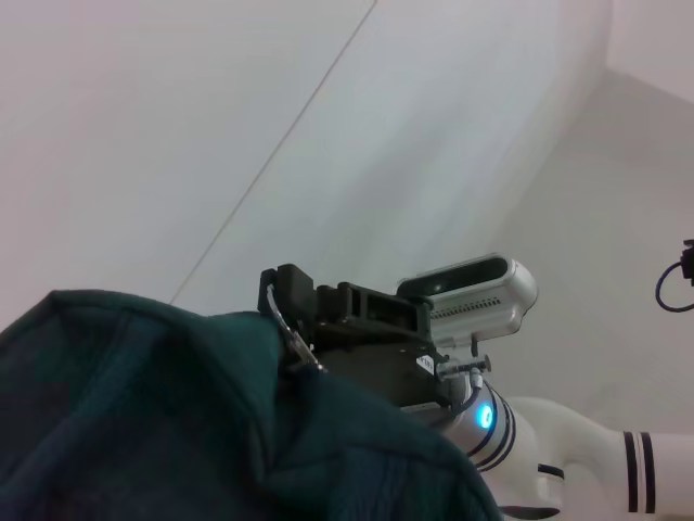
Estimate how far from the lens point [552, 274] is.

1.78 m

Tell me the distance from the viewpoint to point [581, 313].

1.74 m

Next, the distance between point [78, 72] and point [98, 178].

0.09 m

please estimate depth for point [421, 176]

1.11 m

